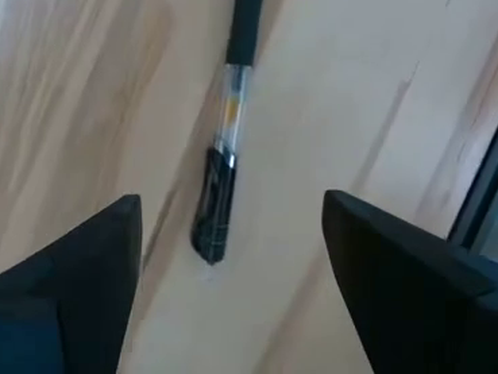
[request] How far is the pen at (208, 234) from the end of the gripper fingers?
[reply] about 8.7 centimetres
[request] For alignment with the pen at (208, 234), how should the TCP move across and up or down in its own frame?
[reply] left: 0.3 centimetres / down: 5.2 centimetres
